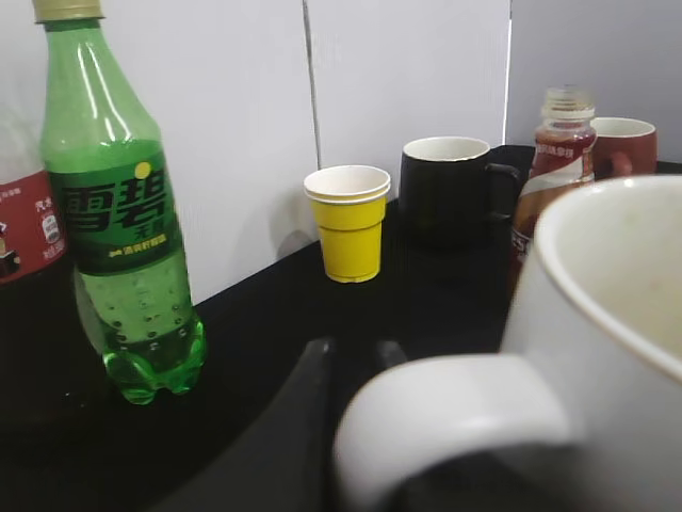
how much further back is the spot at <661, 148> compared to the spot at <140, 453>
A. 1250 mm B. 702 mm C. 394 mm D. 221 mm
C.
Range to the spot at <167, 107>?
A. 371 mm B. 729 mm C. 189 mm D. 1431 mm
A.
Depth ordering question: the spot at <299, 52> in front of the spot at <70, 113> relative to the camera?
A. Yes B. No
B.
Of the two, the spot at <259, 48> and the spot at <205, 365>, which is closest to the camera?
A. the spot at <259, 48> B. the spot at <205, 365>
B.
